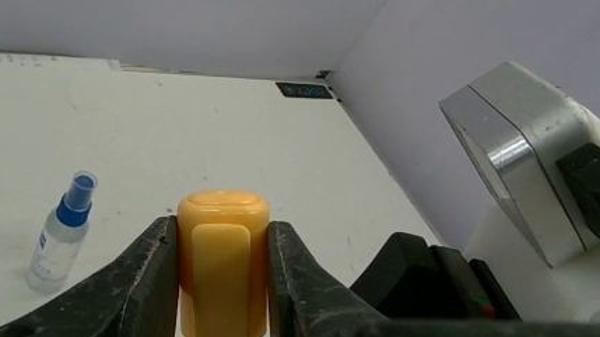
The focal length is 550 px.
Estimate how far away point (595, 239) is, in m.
0.13
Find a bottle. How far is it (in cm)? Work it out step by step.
Location: (66, 225)
Edge pixels: (45, 223), (83, 240)
Apparent size = √((83 − 45)² + (240 − 223)²) = 42 px
Physical size ≈ 2.9 cm
Depth = focal length × physical size ÷ apparent size = 550 × 2.9 ÷ 42 = 38.0 cm
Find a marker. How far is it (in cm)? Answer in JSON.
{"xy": [221, 223], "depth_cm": 13.3}
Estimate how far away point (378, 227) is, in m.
0.72
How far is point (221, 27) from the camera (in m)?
0.77
